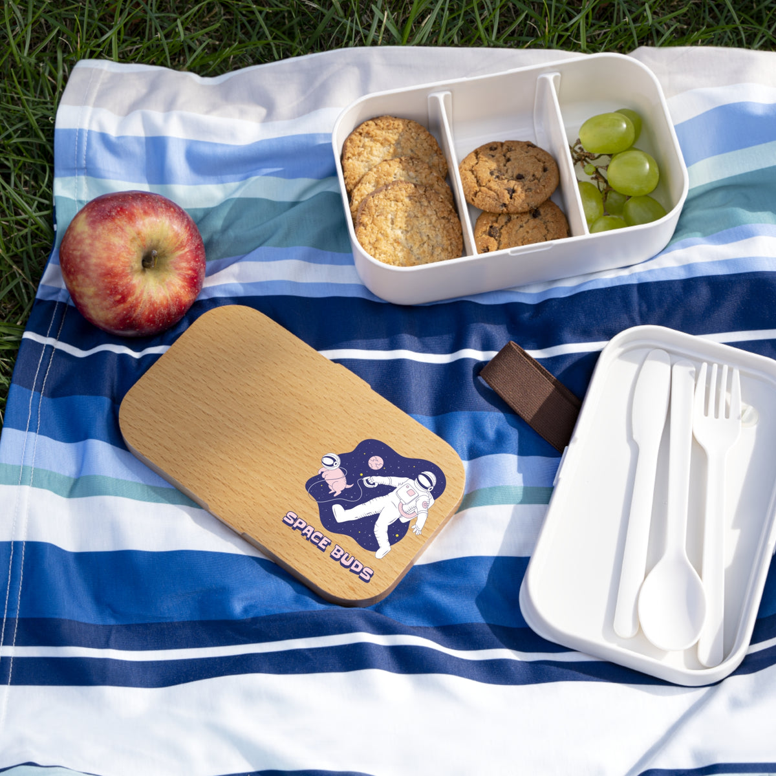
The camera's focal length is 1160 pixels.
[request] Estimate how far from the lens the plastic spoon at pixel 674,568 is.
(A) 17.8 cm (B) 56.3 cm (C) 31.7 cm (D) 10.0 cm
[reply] B
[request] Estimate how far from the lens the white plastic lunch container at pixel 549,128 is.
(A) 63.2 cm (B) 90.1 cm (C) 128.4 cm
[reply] A
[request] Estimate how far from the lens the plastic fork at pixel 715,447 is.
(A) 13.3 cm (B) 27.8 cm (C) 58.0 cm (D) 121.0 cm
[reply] C
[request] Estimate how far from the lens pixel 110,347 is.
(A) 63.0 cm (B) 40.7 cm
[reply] A
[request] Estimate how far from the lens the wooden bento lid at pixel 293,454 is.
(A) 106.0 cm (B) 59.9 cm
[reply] B
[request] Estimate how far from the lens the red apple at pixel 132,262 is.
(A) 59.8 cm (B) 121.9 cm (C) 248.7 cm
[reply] A
